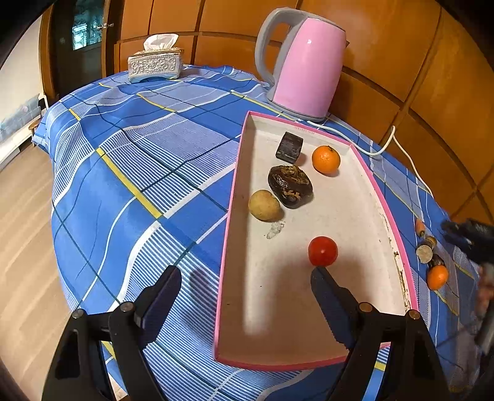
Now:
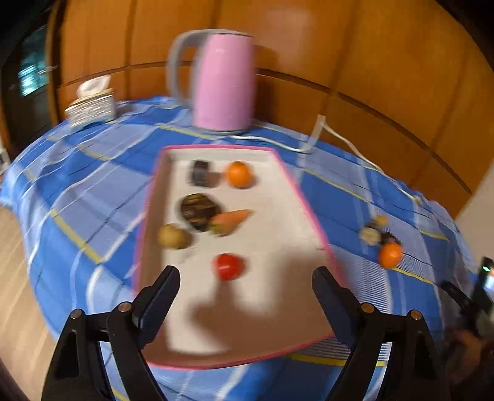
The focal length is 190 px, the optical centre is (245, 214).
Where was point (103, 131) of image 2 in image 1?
[166, 86]
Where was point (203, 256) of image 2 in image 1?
[291, 234]
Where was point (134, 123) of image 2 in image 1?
[203, 85]
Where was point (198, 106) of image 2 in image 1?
[280, 84]
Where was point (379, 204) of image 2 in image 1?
[429, 226]
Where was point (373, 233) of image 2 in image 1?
[428, 252]
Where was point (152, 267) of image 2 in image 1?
[233, 236]
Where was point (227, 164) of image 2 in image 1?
[309, 147]
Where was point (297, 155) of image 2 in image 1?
[366, 157]
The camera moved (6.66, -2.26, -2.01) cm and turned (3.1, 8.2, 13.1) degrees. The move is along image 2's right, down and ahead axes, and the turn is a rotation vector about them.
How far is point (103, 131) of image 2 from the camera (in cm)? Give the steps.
Match in image 1: (166, 86)
Lens distortion: too large to triangulate
Estimated depth ≈ 38.2 cm
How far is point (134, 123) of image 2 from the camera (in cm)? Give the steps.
Match in image 1: (203, 85)
Lens distortion: too large to triangulate
Estimated depth ≈ 40.8 cm
